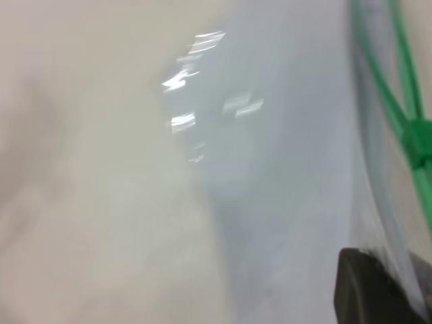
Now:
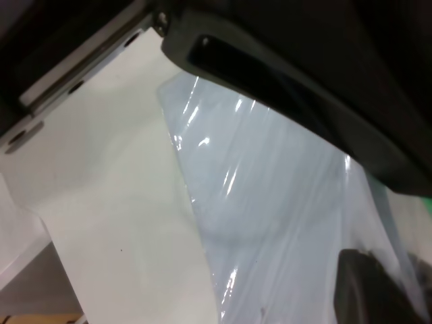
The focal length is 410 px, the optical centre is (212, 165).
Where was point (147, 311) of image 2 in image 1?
out of view
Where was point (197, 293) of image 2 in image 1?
out of view
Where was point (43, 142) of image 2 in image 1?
out of view
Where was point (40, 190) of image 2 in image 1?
out of view
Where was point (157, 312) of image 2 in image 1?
out of view
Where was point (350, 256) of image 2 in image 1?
on the gripper
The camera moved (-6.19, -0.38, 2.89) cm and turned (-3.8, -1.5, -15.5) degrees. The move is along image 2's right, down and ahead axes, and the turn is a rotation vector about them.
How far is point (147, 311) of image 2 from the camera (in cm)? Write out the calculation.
In image 1: out of view, so can't triangulate
Depth ~ 34.3 cm
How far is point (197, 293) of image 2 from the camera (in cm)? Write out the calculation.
In image 1: out of view, so can't triangulate
Depth ~ 32.7 cm
